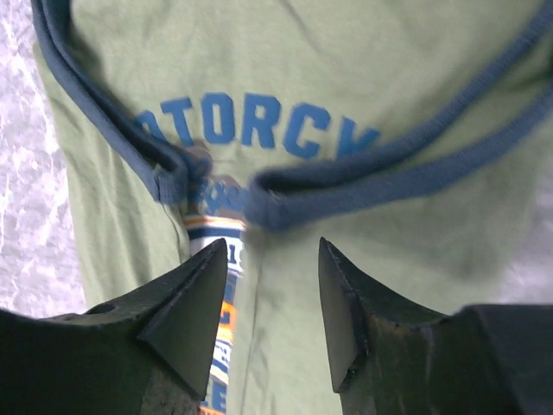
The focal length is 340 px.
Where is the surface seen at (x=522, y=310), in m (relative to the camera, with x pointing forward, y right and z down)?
(0.033, 0.024, 0.010)

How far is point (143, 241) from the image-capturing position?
0.754ft

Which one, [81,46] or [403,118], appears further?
[81,46]

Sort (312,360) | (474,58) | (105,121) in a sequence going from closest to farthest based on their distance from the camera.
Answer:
(474,58) < (105,121) < (312,360)

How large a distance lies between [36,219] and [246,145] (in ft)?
0.65

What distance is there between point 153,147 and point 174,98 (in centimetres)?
3.0

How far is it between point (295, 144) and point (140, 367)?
130 mm

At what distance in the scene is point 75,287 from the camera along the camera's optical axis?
0.27 m

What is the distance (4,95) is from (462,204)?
29.7cm

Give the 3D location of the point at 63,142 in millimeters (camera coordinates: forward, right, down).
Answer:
(228, -149, -43)

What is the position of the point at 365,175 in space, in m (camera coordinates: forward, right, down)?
(0.157, 0.038, -0.014)

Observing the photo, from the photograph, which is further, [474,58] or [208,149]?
[208,149]

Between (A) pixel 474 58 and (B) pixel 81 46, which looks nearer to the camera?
(A) pixel 474 58

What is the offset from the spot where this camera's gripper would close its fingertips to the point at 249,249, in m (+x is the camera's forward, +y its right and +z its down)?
(0.051, -0.015, 0.007)

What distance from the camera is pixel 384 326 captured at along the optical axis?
0.188ft

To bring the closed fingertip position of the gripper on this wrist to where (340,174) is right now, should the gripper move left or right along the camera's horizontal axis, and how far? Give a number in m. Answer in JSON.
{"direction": "right", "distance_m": 0.032}

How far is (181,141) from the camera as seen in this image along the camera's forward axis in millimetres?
194

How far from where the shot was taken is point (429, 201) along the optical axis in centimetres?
15.9

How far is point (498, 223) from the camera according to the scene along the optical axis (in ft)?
0.50

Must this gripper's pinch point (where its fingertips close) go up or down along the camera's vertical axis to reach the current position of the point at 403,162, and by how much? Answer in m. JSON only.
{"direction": "up", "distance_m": 0.038}

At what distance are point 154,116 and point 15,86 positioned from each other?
4.56 inches

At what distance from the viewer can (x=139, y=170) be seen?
0.18 meters

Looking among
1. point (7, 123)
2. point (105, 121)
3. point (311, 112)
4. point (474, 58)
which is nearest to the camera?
point (474, 58)

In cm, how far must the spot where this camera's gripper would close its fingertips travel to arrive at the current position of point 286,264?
5.0

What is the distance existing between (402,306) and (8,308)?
0.38 m

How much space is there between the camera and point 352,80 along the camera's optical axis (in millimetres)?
154

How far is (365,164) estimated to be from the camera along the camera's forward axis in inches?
6.10
